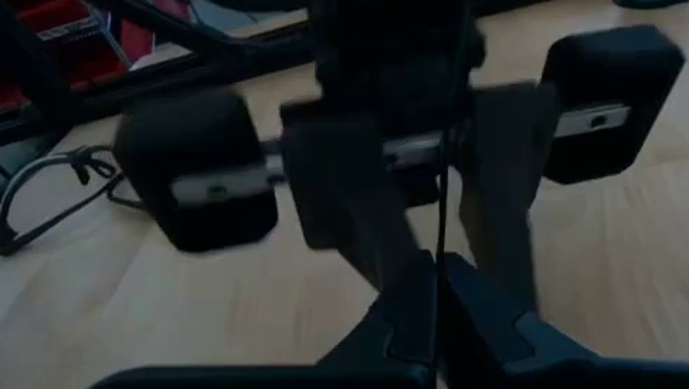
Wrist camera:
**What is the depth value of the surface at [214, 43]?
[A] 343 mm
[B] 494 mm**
B

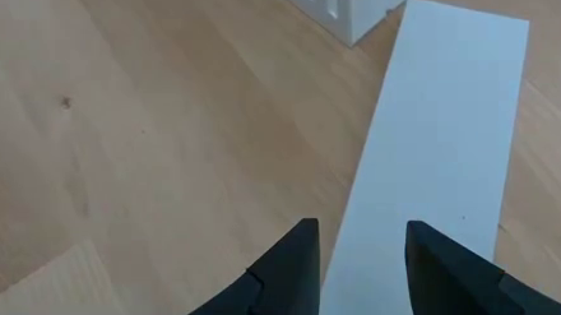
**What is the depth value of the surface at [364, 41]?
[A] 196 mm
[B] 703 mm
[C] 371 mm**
A

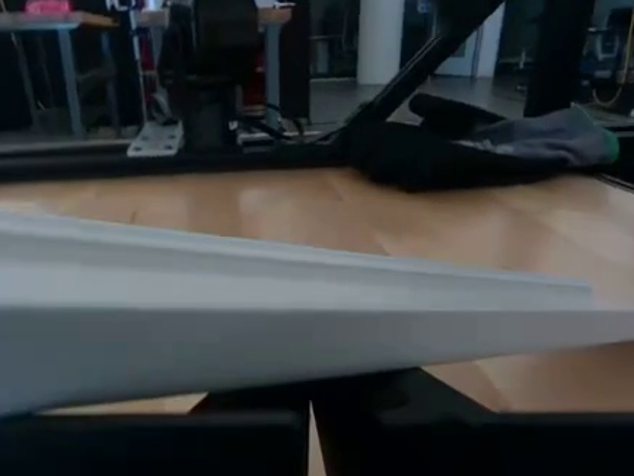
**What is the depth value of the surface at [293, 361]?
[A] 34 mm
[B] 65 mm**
B

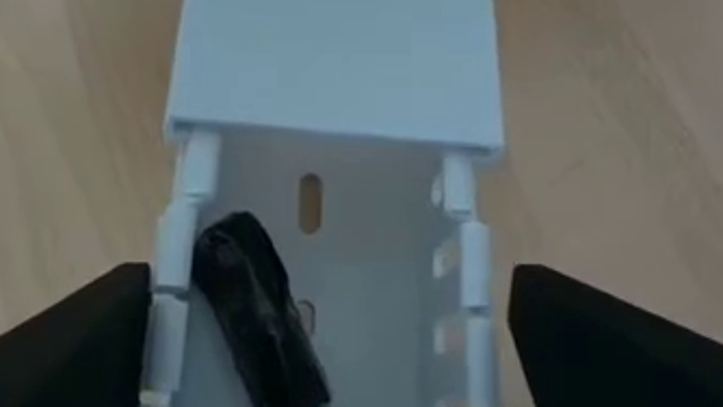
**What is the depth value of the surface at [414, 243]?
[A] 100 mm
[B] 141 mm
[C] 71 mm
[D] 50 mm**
B

